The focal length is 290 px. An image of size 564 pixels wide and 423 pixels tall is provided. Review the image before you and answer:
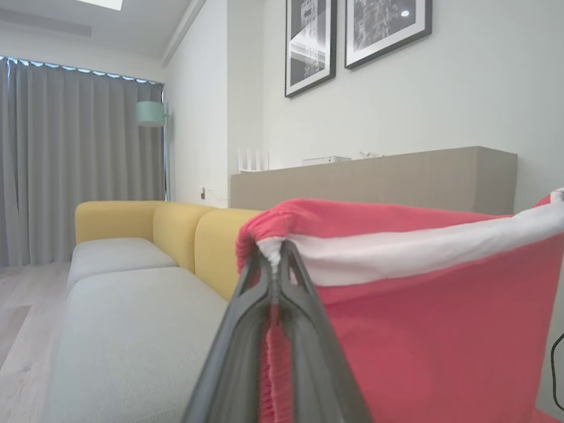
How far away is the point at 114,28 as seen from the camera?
2.895 m

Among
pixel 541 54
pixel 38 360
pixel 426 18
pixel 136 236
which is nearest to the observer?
pixel 541 54

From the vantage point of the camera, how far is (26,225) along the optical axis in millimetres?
2868

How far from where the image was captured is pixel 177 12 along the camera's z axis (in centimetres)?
264.3

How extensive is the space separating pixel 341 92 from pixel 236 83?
33.24 inches

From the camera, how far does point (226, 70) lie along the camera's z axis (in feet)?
6.539

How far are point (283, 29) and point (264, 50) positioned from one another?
0.239 metres

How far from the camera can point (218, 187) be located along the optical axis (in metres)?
2.151

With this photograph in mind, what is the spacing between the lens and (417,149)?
1.146m

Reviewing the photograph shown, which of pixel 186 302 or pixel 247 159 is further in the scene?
pixel 247 159

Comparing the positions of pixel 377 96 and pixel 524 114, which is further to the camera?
pixel 377 96

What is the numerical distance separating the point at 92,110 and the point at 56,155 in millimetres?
631

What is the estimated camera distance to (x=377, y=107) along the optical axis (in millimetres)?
1306

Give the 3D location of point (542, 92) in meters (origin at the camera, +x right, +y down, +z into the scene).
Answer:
(0.728, -0.335, 0.823)

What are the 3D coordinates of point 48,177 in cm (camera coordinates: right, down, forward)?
(-245.6, -36.4, 297.2)

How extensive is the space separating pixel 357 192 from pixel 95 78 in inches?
137.59

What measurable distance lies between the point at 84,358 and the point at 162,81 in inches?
143.84

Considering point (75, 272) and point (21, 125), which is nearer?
point (75, 272)

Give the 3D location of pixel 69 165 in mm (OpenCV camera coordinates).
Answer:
(-2303, -497, 3079)

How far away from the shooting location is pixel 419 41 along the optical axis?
1143mm

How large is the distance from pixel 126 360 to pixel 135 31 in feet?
11.037

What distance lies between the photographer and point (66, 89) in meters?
3.056

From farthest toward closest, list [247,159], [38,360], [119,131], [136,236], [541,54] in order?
[119,131], [136,236], [247,159], [38,360], [541,54]
